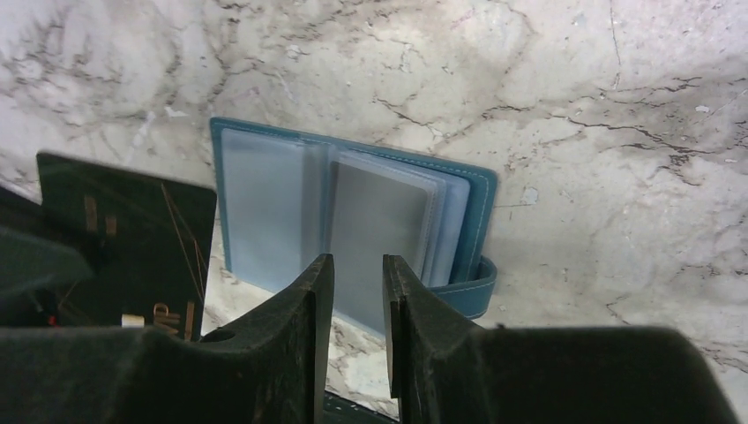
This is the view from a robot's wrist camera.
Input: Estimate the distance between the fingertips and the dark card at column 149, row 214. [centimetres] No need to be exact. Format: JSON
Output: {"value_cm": 8}
